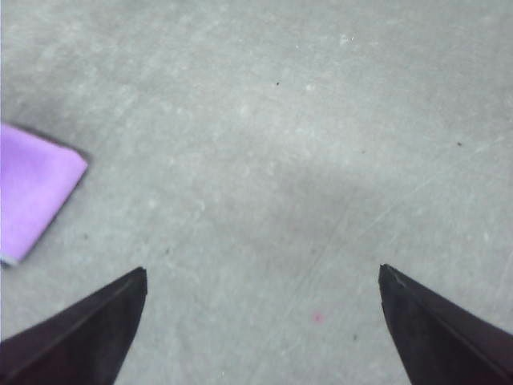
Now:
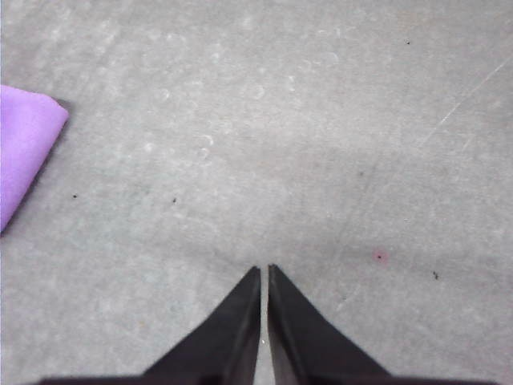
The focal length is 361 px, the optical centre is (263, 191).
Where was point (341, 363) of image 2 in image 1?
on the gripper
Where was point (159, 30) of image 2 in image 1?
[171, 103]
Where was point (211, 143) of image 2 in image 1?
[202, 208]
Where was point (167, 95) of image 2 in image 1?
[172, 162]
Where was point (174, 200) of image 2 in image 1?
[167, 251]
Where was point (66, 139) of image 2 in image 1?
[83, 186]
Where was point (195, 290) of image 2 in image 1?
[176, 328]
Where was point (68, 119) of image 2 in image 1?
[86, 169]
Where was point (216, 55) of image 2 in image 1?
[216, 134]
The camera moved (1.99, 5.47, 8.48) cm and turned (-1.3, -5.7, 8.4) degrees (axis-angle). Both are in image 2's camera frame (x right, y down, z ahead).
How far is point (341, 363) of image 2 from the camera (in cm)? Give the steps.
In image 1: it moves with the camera, so can't triangulate
Estimated depth ≈ 7.0 cm
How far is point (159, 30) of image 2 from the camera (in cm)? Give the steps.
In image 1: (171, 103)
Lens distortion: small
With the camera's turn undone = (171, 103) rotated by (1.3, 5.7, -8.4) degrees = (196, 108)
Parallax in y = 108 - 30 = 78 px
Pixels from centre = 108 - 191 = -83 px
Depth = (focal length * move down - pixels from centre * move ahead) / parallax = (361 * 5.47 - (-83) * 8.48) / 78 = (1974.67 - (-703.84)) / 78 = 2678.51 / 78 = 34.3 cm
